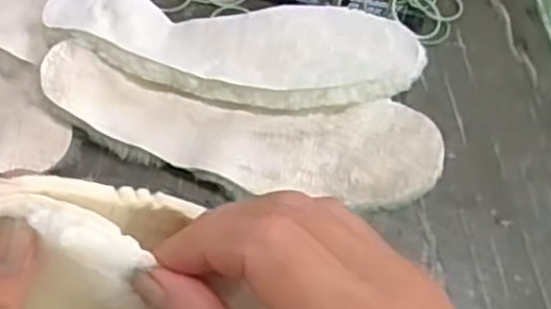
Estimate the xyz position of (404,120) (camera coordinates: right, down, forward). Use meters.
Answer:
(0.088, -0.024, 0.501)

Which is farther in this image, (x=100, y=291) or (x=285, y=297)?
(x=100, y=291)

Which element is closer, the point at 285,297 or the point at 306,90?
the point at 285,297

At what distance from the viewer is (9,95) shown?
0.515 meters

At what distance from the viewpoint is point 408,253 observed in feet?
1.560

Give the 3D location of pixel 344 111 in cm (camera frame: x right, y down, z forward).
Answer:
(4.8, -3.1, 50.8)

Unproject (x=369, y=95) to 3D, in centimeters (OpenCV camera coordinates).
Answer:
(6.5, -4.1, 50.6)

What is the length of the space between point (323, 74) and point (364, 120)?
0.045 m

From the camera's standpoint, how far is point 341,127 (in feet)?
1.650

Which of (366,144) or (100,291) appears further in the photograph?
(366,144)

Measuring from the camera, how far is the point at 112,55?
0.518m

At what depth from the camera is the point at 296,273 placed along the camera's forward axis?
0.627ft

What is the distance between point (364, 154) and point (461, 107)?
0.287ft

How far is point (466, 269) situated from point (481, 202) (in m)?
0.049

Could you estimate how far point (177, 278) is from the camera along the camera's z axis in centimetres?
21.9

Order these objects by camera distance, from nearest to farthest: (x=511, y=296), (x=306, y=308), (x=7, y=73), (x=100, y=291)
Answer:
(x=306, y=308)
(x=100, y=291)
(x=511, y=296)
(x=7, y=73)

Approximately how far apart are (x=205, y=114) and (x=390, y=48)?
14.4 centimetres

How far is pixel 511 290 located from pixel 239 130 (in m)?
0.202

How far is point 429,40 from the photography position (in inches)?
21.87

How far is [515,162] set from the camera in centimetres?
50.4

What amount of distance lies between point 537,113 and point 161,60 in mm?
268

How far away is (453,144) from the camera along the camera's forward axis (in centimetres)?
51.5

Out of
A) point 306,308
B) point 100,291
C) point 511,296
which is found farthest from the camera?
point 511,296
